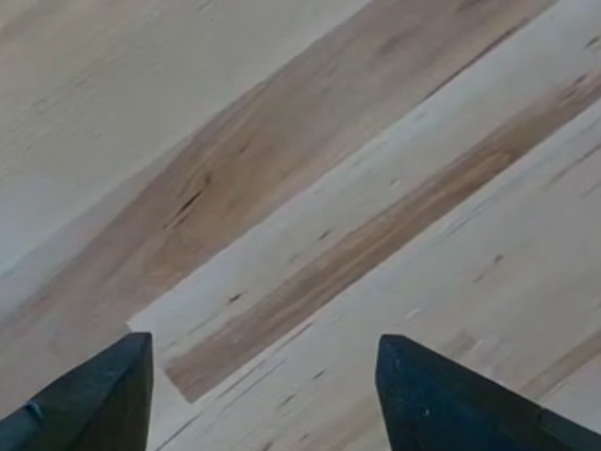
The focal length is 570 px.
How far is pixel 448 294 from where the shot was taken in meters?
0.253

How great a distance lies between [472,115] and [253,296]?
116mm

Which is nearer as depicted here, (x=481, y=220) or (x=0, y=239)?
(x=0, y=239)

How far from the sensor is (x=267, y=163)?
0.226m

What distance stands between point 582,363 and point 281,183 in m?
0.163

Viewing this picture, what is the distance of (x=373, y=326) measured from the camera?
245 mm

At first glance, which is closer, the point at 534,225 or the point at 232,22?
the point at 232,22

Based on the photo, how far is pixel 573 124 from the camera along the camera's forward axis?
26.1 centimetres

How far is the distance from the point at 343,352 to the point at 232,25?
0.138m

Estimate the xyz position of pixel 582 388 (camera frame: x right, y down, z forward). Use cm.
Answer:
(12.8, 7.5, 27.6)

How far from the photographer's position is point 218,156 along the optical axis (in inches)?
8.69

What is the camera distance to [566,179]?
0.263 m

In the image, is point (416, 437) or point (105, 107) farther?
point (105, 107)

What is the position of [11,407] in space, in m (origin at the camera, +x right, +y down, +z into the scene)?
(-0.113, 0.071, 0.207)

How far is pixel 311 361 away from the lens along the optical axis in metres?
0.239

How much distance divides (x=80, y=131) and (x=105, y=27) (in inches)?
1.52

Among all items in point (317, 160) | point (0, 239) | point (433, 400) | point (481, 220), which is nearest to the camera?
point (433, 400)

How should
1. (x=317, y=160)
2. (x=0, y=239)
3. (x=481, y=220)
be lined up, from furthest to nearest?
1. (x=481, y=220)
2. (x=317, y=160)
3. (x=0, y=239)

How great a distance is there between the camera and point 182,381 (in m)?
0.225

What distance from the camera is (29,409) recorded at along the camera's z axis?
6.7 centimetres

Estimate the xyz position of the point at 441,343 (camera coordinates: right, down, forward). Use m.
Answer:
(0.060, 0.052, 0.255)

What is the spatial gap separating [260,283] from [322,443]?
76 millimetres

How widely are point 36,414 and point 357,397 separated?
19.6 cm
